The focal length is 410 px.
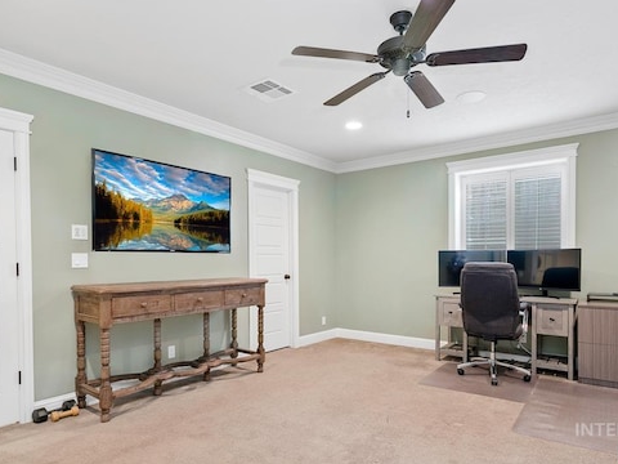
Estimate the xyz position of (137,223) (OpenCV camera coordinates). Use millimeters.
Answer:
(-1514, -76, 3643)

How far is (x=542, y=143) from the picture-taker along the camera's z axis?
4426mm

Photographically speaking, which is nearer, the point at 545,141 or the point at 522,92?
the point at 522,92

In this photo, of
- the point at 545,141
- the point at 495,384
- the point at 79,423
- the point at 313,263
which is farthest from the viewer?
the point at 313,263

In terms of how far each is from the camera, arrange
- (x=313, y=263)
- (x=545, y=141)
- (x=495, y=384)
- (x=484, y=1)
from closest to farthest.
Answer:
(x=484, y=1)
(x=495, y=384)
(x=545, y=141)
(x=313, y=263)

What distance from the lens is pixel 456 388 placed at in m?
3.61

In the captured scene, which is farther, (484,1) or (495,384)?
(495,384)

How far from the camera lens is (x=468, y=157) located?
495 cm

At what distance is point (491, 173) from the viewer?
15.9 feet

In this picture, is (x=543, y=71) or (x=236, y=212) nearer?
(x=543, y=71)

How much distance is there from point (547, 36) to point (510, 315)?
2.32m

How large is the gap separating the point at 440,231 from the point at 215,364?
122 inches

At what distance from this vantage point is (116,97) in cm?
349

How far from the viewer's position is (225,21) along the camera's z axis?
244 cm

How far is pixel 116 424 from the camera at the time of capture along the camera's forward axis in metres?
2.90

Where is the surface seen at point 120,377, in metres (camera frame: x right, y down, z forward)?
(-1.51, 1.16, 3.34)

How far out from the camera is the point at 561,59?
284 centimetres

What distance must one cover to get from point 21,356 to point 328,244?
12.8 feet

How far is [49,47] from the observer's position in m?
2.79

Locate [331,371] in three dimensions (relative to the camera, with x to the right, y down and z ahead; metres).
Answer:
(0.24, 1.43, 4.18)

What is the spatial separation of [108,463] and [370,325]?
3.89 meters

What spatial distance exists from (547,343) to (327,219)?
10.4ft

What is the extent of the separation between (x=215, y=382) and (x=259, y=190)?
224 cm
